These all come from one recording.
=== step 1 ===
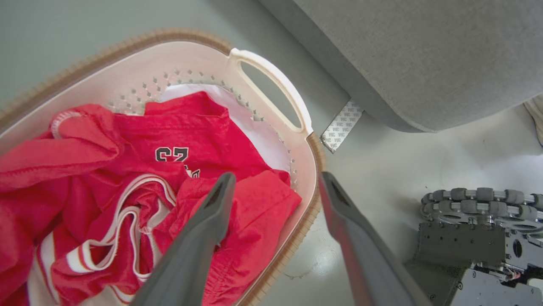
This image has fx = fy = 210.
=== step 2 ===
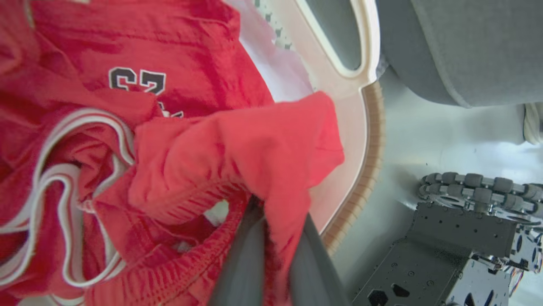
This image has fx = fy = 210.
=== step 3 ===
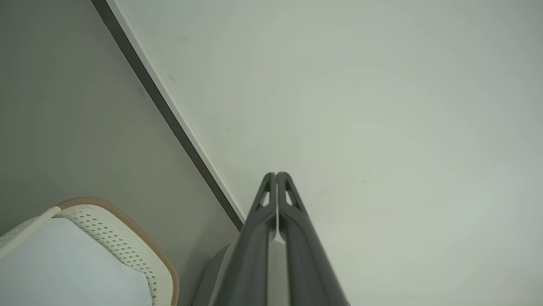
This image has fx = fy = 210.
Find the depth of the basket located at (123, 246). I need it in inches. 15.3 inches
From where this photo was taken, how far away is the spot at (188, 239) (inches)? 27.2 inches
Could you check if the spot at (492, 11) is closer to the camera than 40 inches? Yes
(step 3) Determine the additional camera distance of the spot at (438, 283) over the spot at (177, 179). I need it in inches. 14.1 inches
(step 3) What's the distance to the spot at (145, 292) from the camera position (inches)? 16.8 inches
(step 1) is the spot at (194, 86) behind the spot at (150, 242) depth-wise Yes
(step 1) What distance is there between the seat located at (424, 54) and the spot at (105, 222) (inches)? 15.9 inches
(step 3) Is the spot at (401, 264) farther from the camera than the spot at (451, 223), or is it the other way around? The spot at (401, 264)
